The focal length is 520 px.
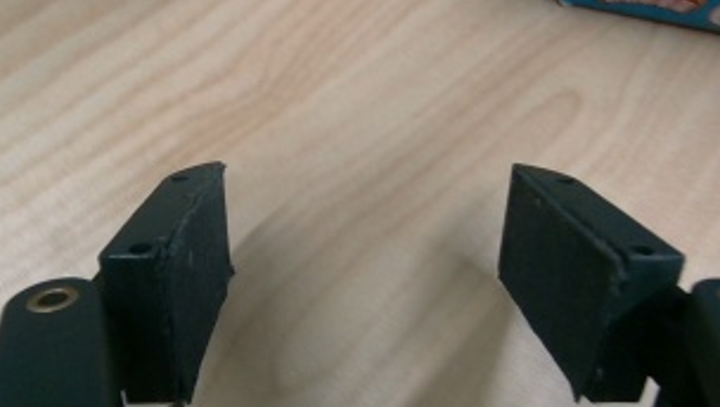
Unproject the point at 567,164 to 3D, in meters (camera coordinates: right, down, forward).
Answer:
(0.050, -0.009, 0.129)

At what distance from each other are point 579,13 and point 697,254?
7.6cm

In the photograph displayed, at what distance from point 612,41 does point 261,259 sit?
11.6 cm

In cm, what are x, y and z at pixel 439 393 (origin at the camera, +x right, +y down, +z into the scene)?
(1.5, 3.7, 10.0)

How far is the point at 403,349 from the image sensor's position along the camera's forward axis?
10.3cm

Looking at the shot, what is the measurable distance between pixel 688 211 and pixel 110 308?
0.13 m

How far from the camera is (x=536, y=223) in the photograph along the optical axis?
0.09m

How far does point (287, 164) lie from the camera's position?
120mm

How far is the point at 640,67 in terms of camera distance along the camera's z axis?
14.7cm

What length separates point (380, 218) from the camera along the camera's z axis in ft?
0.38

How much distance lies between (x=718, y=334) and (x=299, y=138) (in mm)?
90

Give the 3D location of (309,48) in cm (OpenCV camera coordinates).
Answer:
(-1.4, -4.1, 13.7)

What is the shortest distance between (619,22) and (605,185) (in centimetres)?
5.8

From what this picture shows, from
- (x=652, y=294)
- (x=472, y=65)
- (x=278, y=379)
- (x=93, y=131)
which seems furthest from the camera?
(x=472, y=65)

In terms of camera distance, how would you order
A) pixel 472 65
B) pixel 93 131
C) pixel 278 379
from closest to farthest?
pixel 278 379, pixel 93 131, pixel 472 65

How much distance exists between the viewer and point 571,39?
5.86 inches

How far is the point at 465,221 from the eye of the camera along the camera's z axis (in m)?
0.12

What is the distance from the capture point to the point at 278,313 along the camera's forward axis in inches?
4.09

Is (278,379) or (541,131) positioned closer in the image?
(278,379)

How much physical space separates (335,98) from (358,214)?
3.3 cm

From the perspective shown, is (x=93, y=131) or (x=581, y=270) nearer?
(x=581, y=270)

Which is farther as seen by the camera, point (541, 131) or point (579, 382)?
point (541, 131)

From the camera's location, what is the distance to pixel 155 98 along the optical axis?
0.12 m
